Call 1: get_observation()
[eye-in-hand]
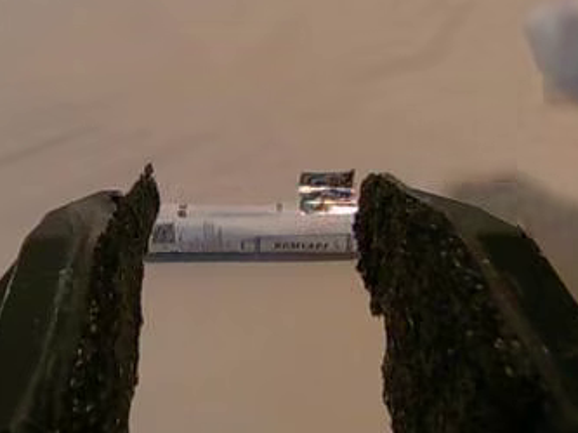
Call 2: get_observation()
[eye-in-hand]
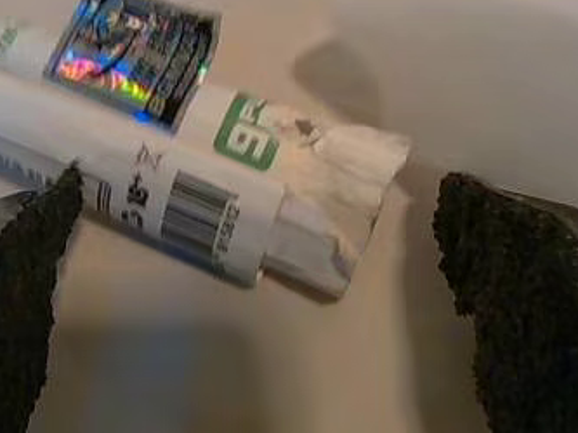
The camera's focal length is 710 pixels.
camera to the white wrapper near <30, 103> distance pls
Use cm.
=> 10 centimetres
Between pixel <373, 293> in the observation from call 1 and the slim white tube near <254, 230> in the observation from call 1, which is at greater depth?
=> The slim white tube near <254, 230> in the observation from call 1
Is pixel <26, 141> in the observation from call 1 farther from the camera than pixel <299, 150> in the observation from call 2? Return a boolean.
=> True
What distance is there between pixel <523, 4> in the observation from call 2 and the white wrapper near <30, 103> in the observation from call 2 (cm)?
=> 8 centimetres
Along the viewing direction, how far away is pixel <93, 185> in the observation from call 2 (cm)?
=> 11 centimetres
